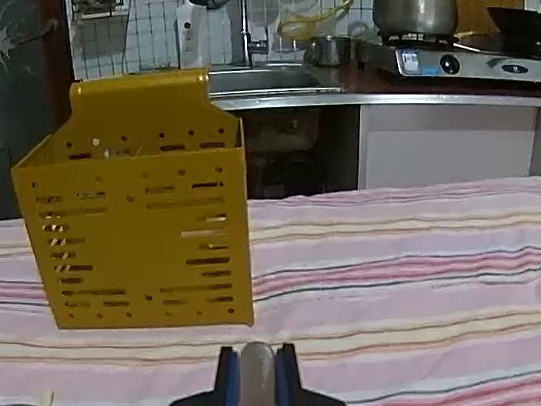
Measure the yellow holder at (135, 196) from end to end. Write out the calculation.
Real size ≈ 18.4 cm
Edges: (123, 77), (136, 326)
Size in pixels = √((136 - 123)² + (326 - 77)²) = 249 px
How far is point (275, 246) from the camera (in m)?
0.416
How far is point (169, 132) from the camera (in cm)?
34.7
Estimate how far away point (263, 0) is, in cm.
137.4
